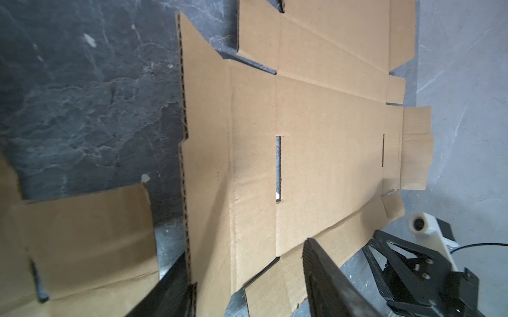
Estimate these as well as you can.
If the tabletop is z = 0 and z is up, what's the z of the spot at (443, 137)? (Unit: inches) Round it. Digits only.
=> 2
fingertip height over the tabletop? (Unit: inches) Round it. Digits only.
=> 2
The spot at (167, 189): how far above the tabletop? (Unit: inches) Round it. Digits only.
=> 0
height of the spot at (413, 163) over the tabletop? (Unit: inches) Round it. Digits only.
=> 1
